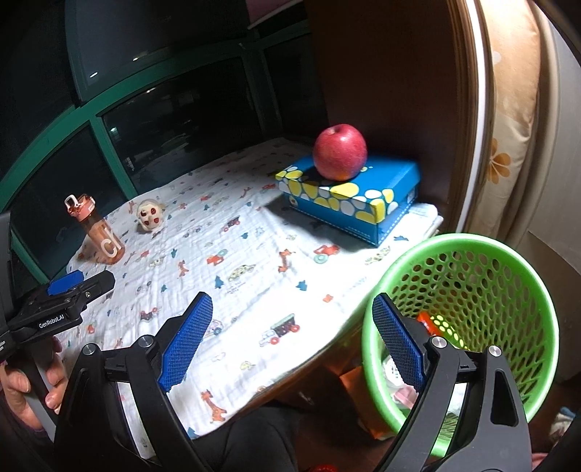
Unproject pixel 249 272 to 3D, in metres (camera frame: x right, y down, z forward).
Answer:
(-0.071, 0.062, 0.362)

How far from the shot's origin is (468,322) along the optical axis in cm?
28.4

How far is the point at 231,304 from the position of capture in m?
0.320

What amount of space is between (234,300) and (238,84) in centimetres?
79.0

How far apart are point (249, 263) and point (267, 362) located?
0.183 metres

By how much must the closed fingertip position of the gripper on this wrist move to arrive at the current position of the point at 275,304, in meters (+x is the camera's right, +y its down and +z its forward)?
(-0.024, 0.061, 0.170)

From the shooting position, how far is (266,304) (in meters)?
0.302

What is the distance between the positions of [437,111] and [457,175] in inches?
4.46

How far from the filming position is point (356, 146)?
29.9 centimetres

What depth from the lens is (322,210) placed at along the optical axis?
380mm

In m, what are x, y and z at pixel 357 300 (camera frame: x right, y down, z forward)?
(0.082, 0.083, 0.265)

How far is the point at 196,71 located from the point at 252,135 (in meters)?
0.358

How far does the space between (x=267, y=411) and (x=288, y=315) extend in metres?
0.216

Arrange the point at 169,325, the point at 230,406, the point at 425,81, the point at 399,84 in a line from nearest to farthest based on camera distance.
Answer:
1. the point at 169,325
2. the point at 230,406
3. the point at 425,81
4. the point at 399,84

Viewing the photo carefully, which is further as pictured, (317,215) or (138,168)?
(138,168)

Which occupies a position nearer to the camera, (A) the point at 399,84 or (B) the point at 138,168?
(A) the point at 399,84

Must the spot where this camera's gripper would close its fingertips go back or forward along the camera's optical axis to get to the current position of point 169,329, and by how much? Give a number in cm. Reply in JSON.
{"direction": "back", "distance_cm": 5.3}

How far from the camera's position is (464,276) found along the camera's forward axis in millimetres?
262

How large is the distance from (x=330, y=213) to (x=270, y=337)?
0.216 meters

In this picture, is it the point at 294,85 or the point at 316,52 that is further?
the point at 294,85

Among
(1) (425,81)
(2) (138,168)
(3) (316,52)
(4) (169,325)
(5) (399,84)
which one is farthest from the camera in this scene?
(2) (138,168)

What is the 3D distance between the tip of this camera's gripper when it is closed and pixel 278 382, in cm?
16.3

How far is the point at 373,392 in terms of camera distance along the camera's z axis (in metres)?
0.143

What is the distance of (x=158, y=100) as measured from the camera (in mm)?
567

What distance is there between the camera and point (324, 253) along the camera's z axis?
1.133ft

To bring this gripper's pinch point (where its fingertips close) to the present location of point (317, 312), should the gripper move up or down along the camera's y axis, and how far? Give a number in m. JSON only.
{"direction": "down", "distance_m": 0.063}

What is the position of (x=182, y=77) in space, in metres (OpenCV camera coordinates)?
(-0.385, -0.551, 0.572)
